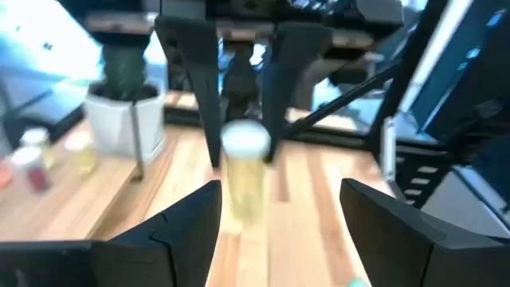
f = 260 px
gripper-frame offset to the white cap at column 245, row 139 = Left by 17 mm, up by 13 mm, forward by 29 mm
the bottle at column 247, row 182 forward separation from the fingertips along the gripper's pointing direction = 26 mm
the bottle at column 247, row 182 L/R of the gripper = Left
